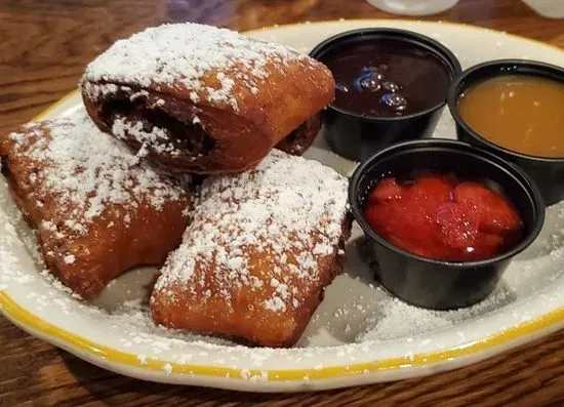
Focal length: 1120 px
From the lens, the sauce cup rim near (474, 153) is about 38 cm away.
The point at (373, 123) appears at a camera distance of 40 cm.
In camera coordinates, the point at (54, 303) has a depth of 33 cm.
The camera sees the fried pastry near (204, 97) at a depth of 33 cm.
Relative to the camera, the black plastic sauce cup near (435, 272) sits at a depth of 35 cm.
